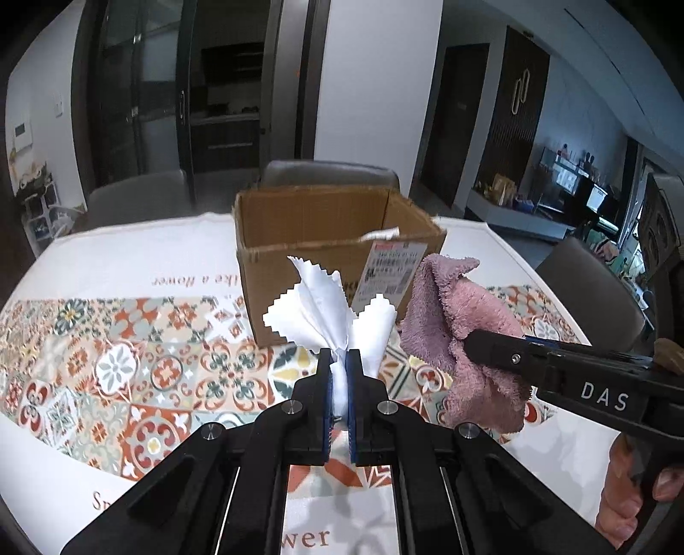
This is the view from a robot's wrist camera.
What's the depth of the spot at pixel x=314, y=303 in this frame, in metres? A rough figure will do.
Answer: 0.13 m
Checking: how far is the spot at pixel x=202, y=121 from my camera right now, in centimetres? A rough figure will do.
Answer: 235 cm
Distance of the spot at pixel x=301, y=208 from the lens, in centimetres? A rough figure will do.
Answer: 36 cm
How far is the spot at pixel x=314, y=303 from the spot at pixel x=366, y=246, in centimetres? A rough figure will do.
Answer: 14 cm
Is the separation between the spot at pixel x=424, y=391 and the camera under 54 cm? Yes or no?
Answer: Yes
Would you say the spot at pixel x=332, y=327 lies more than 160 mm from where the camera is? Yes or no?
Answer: No
